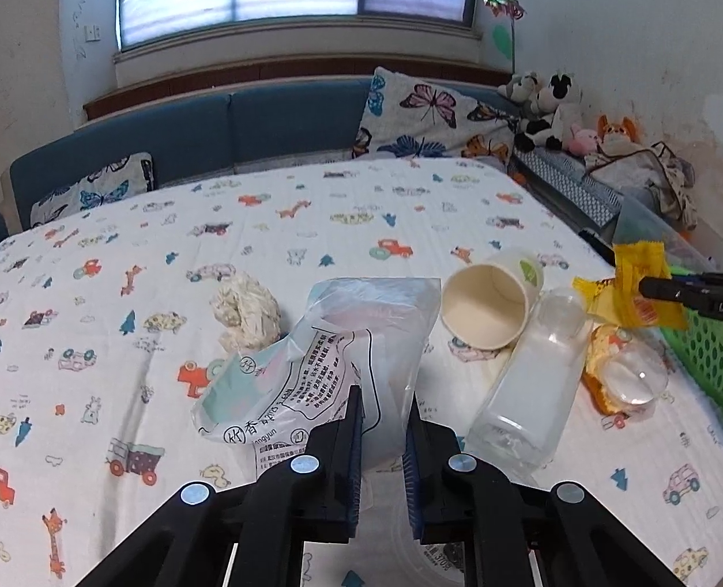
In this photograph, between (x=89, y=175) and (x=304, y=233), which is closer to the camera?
(x=304, y=233)

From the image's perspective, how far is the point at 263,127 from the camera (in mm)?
1117

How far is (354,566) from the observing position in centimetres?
15.1

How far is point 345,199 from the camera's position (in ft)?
1.50

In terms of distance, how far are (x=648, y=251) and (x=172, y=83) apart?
1.64 meters

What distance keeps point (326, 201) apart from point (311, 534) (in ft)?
1.40

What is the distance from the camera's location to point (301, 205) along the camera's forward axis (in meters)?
0.44

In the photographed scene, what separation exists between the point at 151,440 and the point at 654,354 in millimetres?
392

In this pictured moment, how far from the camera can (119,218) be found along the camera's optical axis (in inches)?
17.08

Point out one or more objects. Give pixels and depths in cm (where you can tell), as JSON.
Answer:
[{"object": "table", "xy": [89, 377], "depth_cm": 23.6}, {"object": "clear plastic bottle", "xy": [527, 387]}, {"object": "clear lid", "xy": [635, 377]}, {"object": "crumpled tissue", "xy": [245, 313], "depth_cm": 23.4}, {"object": "clear printed plastic bag", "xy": [332, 353]}]

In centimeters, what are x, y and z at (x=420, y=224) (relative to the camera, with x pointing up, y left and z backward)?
(8.2, -6.9, -41.3)

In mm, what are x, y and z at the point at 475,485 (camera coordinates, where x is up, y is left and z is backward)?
(-42, -25, -66)

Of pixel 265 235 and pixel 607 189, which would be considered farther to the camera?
pixel 607 189

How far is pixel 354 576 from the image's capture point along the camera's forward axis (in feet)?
0.48

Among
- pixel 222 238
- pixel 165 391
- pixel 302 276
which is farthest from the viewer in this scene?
pixel 222 238

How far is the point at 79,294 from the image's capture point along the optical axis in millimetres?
313

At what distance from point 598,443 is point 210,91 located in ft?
4.84

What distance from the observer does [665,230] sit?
24.52 inches
